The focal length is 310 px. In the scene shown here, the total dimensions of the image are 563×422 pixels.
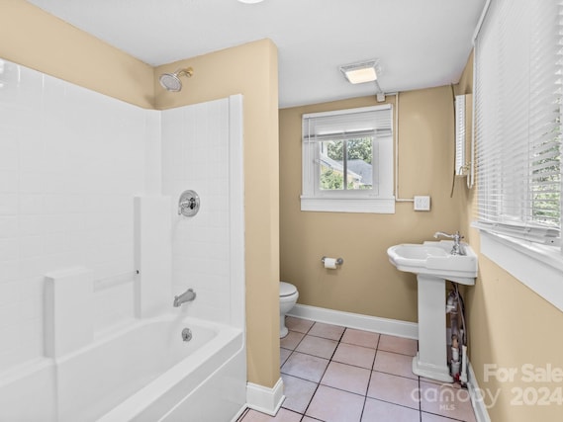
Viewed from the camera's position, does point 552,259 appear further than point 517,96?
No

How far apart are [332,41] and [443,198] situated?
162cm

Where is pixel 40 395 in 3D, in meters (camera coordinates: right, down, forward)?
(-1.14, 0.88, 1.44)

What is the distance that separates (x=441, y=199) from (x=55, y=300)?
2829 mm

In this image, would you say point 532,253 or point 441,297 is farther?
point 441,297

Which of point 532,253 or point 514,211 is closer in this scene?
point 532,253

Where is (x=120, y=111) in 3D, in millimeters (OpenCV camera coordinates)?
(-1039, -643, 1973)

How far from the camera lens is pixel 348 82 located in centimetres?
258

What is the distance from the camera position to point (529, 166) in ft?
3.60

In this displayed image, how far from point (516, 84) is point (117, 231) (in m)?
2.17

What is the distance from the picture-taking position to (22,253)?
148cm

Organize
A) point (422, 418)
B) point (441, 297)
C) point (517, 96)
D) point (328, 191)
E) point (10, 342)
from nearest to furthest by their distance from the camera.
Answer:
1. point (517, 96)
2. point (10, 342)
3. point (422, 418)
4. point (441, 297)
5. point (328, 191)

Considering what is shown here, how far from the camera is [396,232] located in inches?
113

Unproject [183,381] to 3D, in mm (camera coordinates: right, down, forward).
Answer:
(-449, 783, 1414)

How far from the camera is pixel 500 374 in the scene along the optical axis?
4.90ft

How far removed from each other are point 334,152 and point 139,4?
201 centimetres

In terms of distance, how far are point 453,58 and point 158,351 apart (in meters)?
2.80

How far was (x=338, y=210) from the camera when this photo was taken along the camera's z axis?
307 cm

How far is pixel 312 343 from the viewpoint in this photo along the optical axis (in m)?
2.74

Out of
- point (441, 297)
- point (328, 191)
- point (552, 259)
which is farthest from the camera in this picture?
point (328, 191)

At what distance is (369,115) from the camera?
2920mm

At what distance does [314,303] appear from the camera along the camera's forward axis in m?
3.21

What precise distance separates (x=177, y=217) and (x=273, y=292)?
2.78 feet
